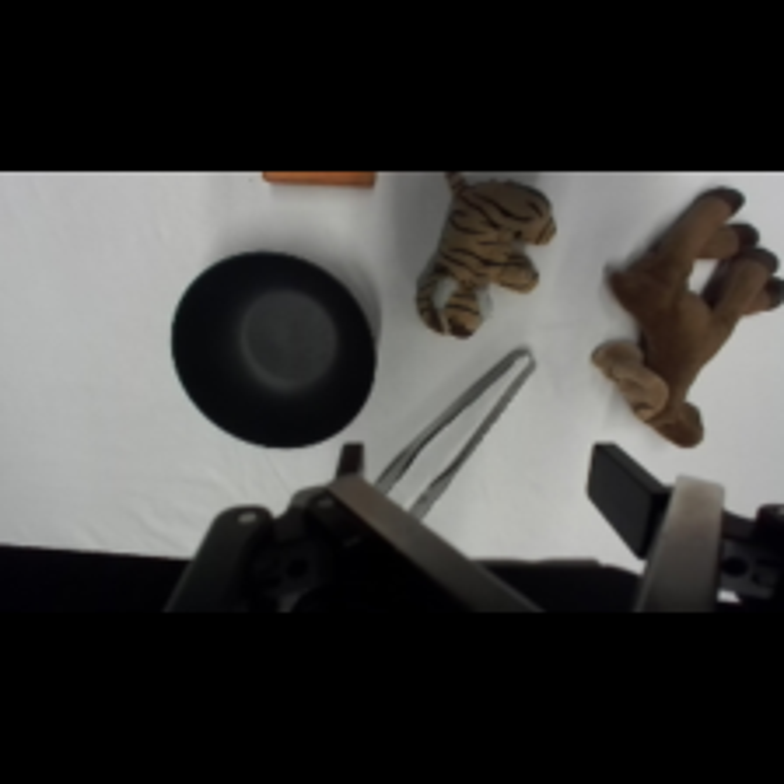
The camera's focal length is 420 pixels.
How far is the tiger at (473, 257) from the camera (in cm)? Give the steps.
Physical size ~ 8.6 cm
Edges: (438, 249), (537, 273)
Size in the image = sqrt((537 - 438)**2 + (273 - 249)**2) = 102 px
Distance from the camera = focal length * physical size / size in the image = 420 * 8.6 / 102 = 35.4 cm
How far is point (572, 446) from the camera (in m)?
0.476
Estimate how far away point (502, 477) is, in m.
0.492
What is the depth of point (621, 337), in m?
0.429
